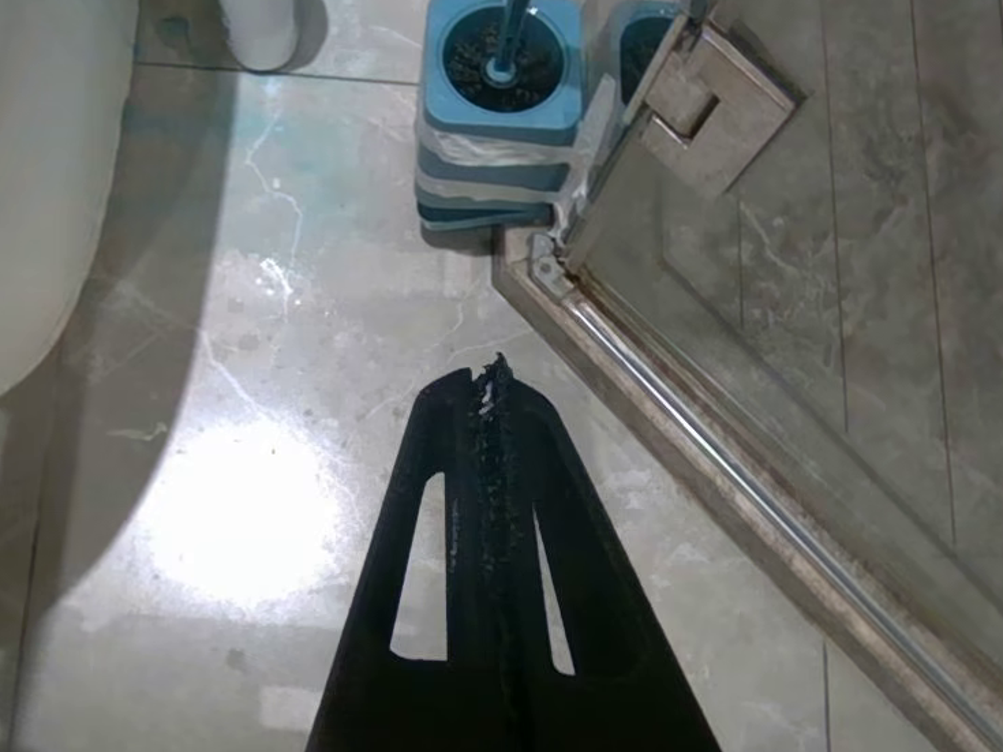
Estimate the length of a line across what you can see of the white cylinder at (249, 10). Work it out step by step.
Real size ≈ 5.7 cm
Opposite edges: (222, 13), (295, 7)
Size in pixels = √((295 − 222)² + (13 − 7)²) = 73 px
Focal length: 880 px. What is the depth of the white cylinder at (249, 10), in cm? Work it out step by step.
Depth = focal length × real size ÷ size in pixels = 880 × 5.7 ÷ 73 = 68.7 cm
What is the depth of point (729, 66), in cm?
42.4
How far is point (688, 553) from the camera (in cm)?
65.2
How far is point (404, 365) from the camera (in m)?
0.679
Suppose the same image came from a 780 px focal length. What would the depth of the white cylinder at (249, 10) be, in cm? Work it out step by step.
Depth = focal length × real size ÷ size in pixels = 780 × 5.7 ÷ 73 = 60.9 cm
